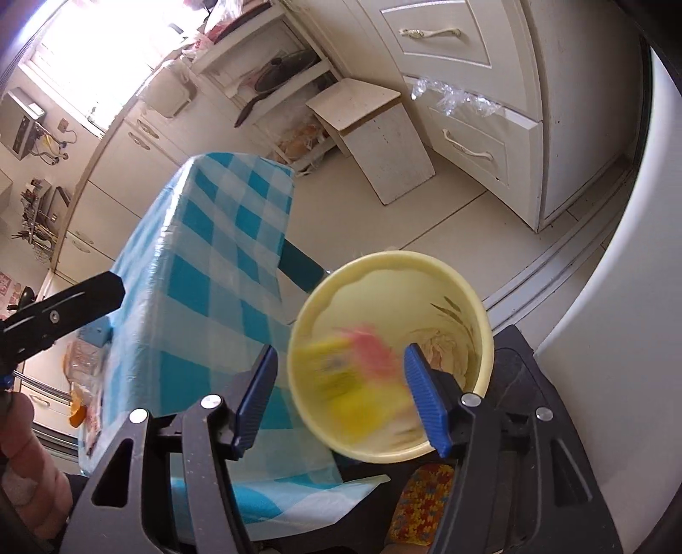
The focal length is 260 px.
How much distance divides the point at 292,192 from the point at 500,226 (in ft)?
1.625

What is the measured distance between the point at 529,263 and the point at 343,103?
1.882 ft

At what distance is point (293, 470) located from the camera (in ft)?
0.754

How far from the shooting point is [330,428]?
0.805ft

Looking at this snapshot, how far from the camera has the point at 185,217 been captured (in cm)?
28.5

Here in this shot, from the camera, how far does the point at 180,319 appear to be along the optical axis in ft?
0.690

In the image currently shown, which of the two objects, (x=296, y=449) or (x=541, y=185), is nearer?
(x=296, y=449)

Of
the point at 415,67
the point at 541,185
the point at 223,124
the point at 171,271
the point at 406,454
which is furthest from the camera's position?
the point at 223,124

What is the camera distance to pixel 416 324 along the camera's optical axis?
16.20 inches

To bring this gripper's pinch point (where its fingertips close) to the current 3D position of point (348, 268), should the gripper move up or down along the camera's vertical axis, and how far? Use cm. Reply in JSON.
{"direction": "up", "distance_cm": 5.6}

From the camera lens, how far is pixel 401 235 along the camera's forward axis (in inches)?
24.38

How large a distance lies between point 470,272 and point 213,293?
0.467 metres

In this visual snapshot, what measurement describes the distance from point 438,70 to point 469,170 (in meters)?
0.235

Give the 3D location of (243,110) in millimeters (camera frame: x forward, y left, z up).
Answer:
(672, 321, 572)

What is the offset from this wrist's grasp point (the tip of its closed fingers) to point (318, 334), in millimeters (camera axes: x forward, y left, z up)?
(195, 30, -25)

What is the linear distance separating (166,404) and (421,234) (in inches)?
22.99

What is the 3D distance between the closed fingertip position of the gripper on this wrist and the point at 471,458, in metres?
0.086

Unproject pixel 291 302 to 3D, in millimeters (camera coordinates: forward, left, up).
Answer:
(703, 136, -45)

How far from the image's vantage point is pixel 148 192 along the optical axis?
0.954 metres

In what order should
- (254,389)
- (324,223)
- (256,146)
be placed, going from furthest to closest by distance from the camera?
(256,146) > (324,223) > (254,389)

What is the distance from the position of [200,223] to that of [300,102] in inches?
29.12

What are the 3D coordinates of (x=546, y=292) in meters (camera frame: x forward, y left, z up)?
(0.390, -0.392, -0.014)

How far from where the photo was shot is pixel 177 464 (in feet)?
0.417

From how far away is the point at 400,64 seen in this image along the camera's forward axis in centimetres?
37.1

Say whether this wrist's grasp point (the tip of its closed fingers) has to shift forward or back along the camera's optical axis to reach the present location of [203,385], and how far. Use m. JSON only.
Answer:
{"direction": "forward", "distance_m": 0.068}

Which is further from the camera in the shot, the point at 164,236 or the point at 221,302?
the point at 221,302

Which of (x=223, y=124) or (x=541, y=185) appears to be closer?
(x=541, y=185)
